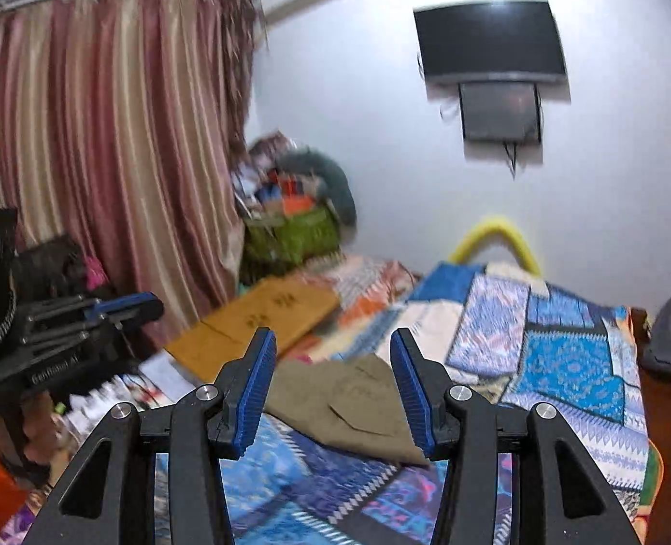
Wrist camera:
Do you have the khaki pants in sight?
yes
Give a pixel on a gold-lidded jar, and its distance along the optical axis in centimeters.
No gold-lidded jar in view, so I can't say.
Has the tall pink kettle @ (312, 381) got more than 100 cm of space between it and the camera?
I don't see a tall pink kettle.
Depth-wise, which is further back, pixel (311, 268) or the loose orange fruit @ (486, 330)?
I don't see a loose orange fruit.
